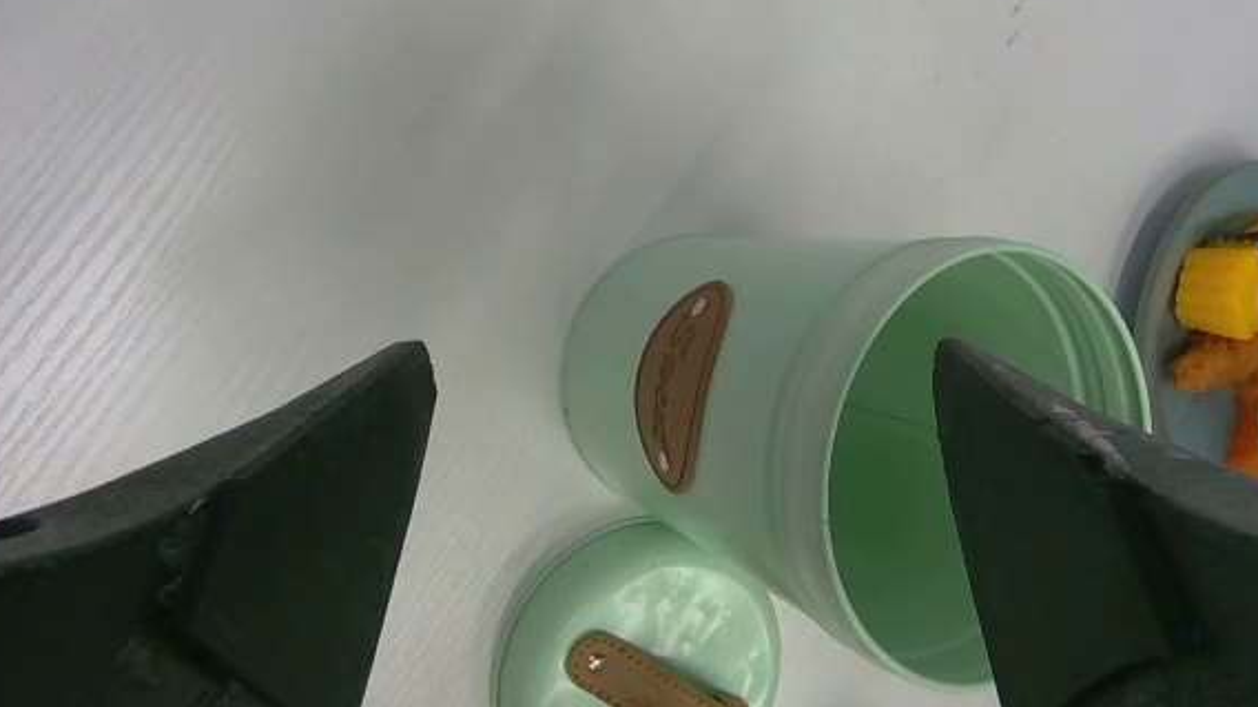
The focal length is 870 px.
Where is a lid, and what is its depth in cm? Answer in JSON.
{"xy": [641, 652], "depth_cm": 29.5}
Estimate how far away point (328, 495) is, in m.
0.107
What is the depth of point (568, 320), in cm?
30.7
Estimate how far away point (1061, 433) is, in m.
0.099
